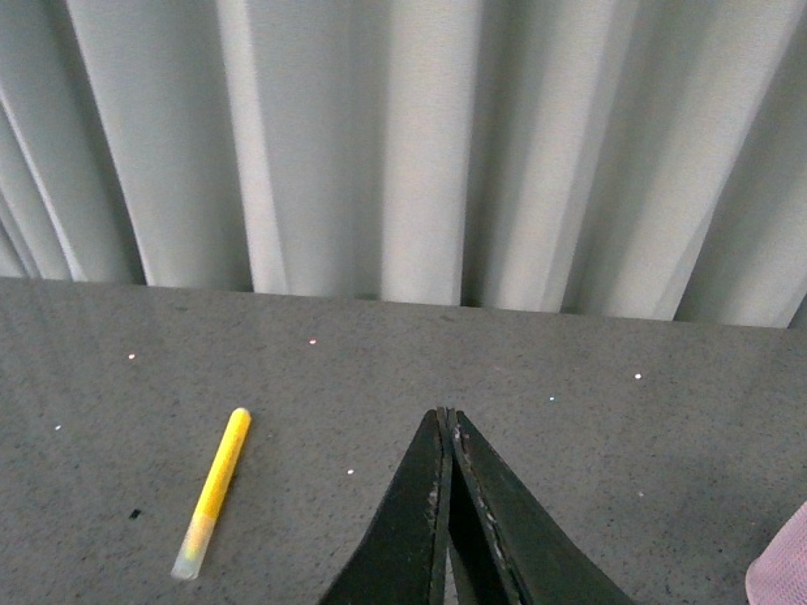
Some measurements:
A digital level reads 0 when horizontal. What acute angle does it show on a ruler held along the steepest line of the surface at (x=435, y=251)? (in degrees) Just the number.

84

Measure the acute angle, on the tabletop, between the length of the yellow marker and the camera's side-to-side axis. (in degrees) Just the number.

88

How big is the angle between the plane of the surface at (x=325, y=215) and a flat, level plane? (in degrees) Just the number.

86

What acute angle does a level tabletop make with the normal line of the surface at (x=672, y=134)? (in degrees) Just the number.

4

